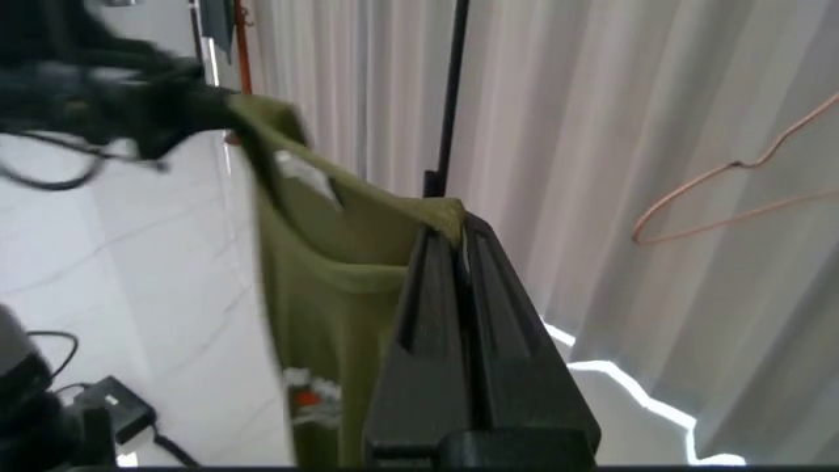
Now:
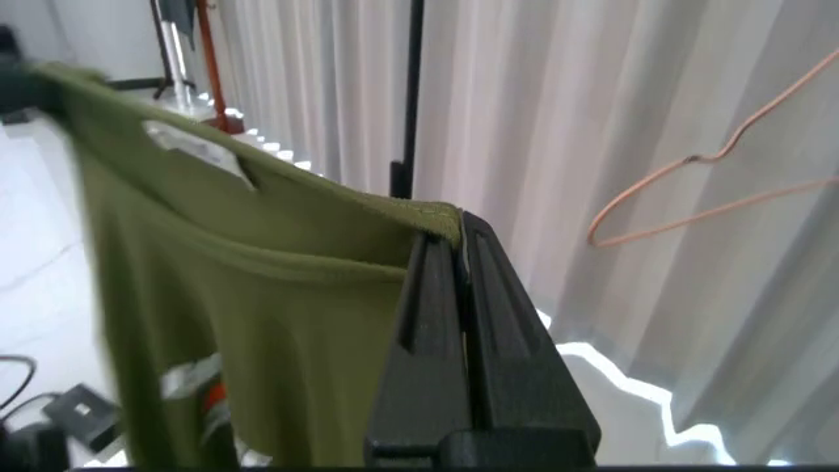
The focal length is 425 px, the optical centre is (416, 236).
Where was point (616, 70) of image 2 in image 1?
[647, 89]
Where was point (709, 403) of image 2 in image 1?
[735, 428]
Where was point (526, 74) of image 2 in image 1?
[555, 91]
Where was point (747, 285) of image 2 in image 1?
[779, 306]
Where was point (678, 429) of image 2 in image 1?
[700, 455]
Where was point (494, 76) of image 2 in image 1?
[524, 93]
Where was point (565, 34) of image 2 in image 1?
[596, 54]
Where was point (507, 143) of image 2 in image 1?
[535, 159]
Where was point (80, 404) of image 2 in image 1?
[109, 395]
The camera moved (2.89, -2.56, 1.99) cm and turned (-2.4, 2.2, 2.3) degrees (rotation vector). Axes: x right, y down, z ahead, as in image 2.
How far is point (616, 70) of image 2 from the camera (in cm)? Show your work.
In image 1: (647, 89)
Lens distortion: small
Without the rotation = (647, 89) rotated by (2.4, -2.2, -2.3) degrees = (623, 63)
Disparity in x = 623 - 616 = 7 px, too small to triangulate
Estimated depth ≈ 108.5 cm
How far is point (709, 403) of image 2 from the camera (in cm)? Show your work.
In image 1: (735, 428)
Lens distortion: small
Without the rotation = (735, 428) rotated by (2.4, -2.2, -2.3) degrees = (712, 390)
Disparity in y = 390 - 403 = -13 px
Pixels from centre = 390 - 236 = 154 px
Depth = (focal length · move down - pixels from centre · move ahead) / disparity = (425 · (-2.56) - 154 · 1.99) / (-13) = (-1088 - 306.46) / (-13) = -1394.46 / (-13) = 107.3 cm
